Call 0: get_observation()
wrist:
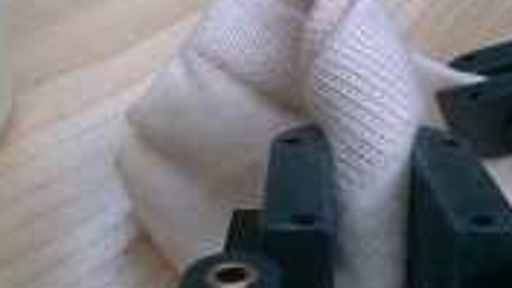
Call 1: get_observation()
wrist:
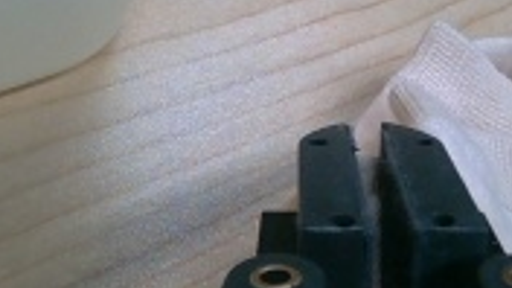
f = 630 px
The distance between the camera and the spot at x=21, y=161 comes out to 11.6 cm.
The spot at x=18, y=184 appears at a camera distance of 11.4 cm.
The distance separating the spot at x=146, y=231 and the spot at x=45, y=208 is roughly 1.8 cm.
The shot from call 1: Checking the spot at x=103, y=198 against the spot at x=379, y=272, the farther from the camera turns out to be the spot at x=103, y=198.
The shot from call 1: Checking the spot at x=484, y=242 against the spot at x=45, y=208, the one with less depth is the spot at x=484, y=242.
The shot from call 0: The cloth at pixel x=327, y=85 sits 9.7 cm from the camera.
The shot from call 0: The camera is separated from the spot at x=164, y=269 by 15.2 cm.
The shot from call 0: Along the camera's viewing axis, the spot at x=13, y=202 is 15.6 cm out.
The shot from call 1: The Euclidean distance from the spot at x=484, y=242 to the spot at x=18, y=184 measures 8.0 cm.
